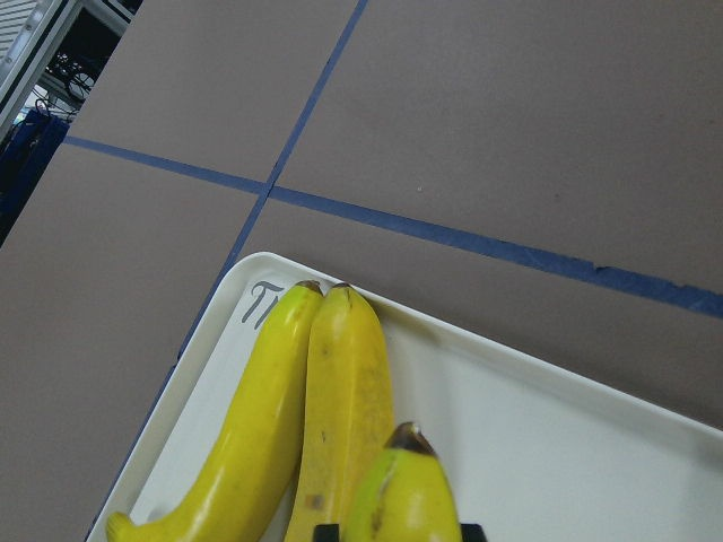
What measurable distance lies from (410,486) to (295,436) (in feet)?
0.424

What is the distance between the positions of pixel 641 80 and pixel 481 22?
11.5 centimetres

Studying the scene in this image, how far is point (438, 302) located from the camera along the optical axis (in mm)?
271

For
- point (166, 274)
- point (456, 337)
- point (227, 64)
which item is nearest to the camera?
point (456, 337)

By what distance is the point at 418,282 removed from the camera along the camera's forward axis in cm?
28.3

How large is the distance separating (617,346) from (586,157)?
0.313 ft

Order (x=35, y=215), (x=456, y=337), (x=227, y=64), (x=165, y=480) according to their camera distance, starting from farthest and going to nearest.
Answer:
(x=35, y=215)
(x=227, y=64)
(x=165, y=480)
(x=456, y=337)

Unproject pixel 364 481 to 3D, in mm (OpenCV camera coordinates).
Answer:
(1, 61, 155)

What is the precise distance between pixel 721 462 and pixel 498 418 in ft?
0.268

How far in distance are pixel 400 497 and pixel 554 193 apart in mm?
176

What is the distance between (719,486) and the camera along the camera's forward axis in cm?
18.1

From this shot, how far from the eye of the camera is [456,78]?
0.323m

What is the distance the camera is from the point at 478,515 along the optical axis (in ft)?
0.724

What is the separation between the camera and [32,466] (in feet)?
1.355

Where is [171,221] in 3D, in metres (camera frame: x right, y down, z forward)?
(-0.159, -0.043, 0.437)

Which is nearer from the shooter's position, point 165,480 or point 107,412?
point 165,480

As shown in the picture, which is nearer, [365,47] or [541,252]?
[541,252]

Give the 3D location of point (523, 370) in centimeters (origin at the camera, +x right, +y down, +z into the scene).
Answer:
(7.1, 4.3, 23.1)

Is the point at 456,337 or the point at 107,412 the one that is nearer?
the point at 456,337

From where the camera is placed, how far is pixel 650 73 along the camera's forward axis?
0.836 feet

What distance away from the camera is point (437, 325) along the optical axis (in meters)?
0.254

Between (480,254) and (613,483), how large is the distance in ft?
0.390

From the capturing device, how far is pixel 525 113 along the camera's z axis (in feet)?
0.937
